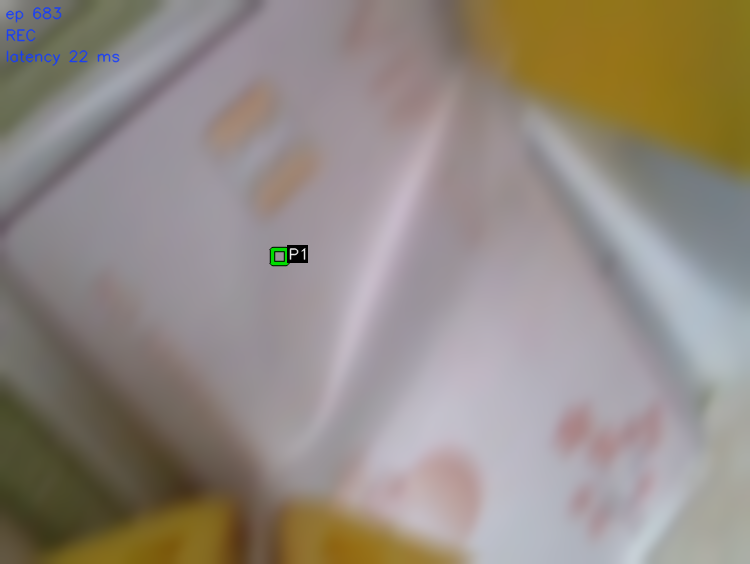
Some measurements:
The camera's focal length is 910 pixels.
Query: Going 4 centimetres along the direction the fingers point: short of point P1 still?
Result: no
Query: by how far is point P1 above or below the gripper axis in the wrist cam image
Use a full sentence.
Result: In the eye-in-hand camera, the up/down gap between the gripper's aim and point P1 is 2.3 centimetres up.
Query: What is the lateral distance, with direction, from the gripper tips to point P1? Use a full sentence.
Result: The left/right gap between the gripper fingers and point P1 measures 0.3 centimetres to the right.
